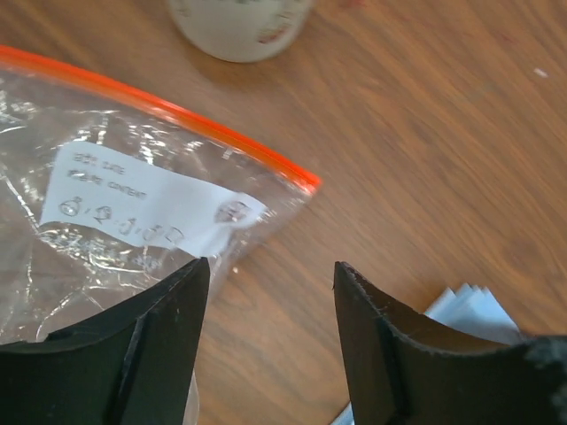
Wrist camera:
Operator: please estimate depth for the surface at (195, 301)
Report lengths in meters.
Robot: Its depth is about 0.127 m.
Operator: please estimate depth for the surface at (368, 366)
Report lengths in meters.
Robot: Its depth is about 0.088 m.
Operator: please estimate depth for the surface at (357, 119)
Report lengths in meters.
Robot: Its depth is about 0.273 m.
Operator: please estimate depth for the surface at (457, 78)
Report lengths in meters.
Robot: Its depth is about 0.285 m.
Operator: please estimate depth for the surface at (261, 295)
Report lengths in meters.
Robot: Its depth is about 0.269 m.
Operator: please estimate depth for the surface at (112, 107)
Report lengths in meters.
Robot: Its depth is about 0.234 m.
